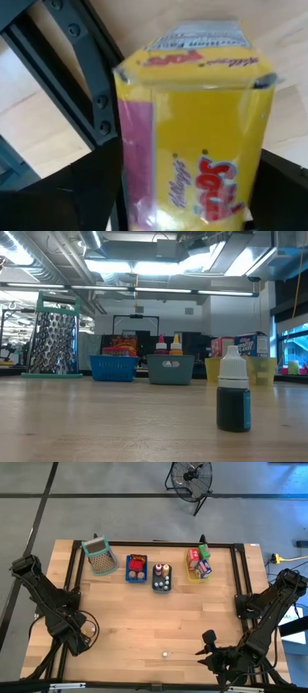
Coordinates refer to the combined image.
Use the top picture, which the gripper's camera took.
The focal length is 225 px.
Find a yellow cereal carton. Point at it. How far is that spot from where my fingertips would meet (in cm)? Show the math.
Where the fingertips would meet: pixel (177, 147), depth ≈ 11.0 cm
Yellow cereal carton: pixel (196, 120), depth ≈ 5.8 cm
Ahead = object depth - fingertip depth = 5.8 - 11.0 = -5.2 cm
Right of the fingertips ≈ 0.0 cm
Down from the fingertips ≈ -1.6 cm
Distance = √(ahead² + right² + down²) = √((-5.2)² + 0.0² + (-1.6)²) = 5.4 cm
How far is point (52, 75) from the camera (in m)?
0.19
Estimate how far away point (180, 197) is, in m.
0.07
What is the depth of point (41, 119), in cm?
23.9
